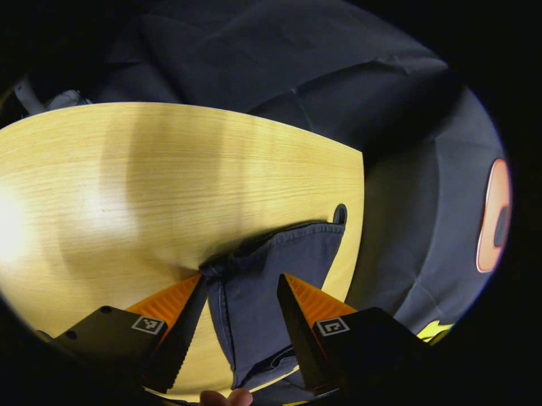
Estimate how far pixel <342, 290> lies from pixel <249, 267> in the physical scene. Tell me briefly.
I'd say 0.376 m.
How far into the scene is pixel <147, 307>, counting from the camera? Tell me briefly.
Around 0.072 m.
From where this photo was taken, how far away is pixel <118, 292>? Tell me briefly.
Somewhere near 0.096 m.
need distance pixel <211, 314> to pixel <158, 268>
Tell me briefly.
Approximately 0.094 m.
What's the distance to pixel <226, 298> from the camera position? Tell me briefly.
About 0.161 m.
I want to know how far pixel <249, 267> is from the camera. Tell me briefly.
About 0.173 m.
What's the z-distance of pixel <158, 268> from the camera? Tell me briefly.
The depth is 0.124 m.
